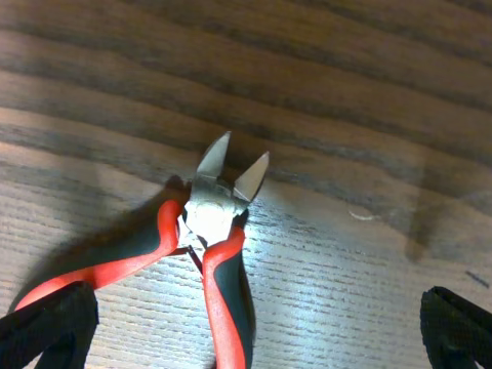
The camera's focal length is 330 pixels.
Q: Is the fingertip distance to the pliers at <192, 224> shorter than 0.6 inches? Yes or no?
A: No.
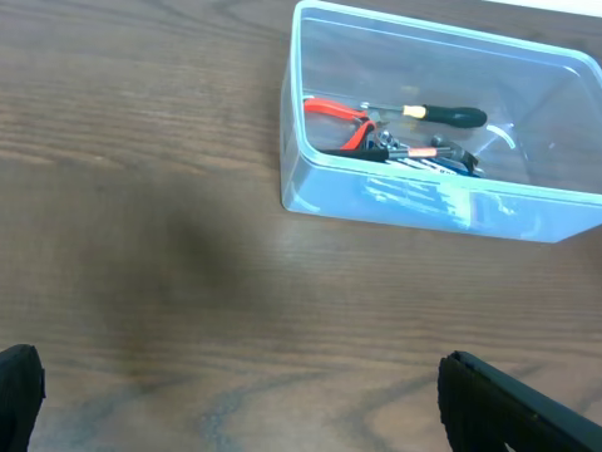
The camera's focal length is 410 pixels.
Q: Is the fingertip distance to the pliers at <316, 106> shorter than 7 inches? Yes or no?
A: No.
